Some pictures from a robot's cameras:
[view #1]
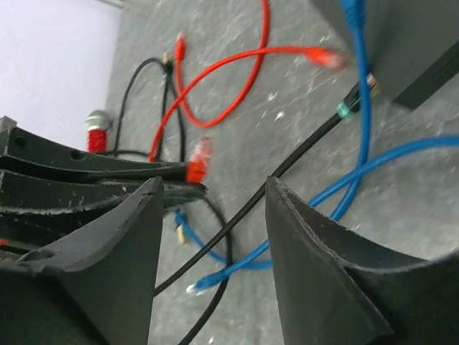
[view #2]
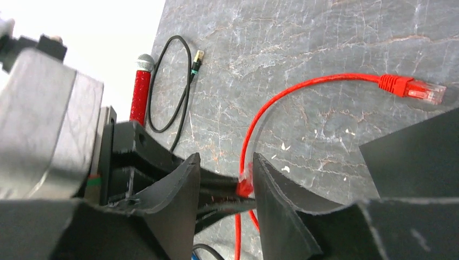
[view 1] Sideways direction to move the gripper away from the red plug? left
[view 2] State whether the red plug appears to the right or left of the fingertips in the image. right
